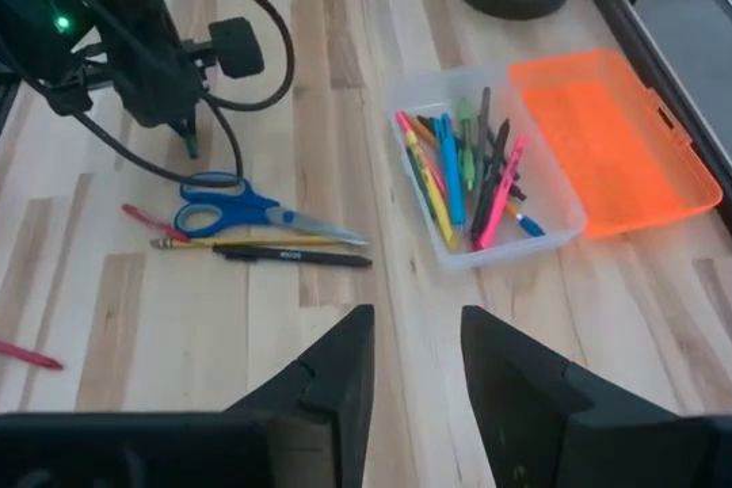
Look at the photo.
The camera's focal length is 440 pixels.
Operator: To move the black pen at column 237, row 252 away from the middle of the image, do I slide it left or right?
Robot: left
Operator: If paper is unrolled rightward across the image from beyond both, which of the blue-handled scissors at column 237, row 208 or the yellow pencil at column 437, row 201 vanishes under it first?
Robot: the blue-handled scissors
Operator: Suppose the yellow pencil at column 437, row 201 and the black pen at column 237, row 252 switched positions. On which side of the black pen at column 237, row 252 would the yellow pencil at column 437, row 201 then be, left or right?
Robot: left
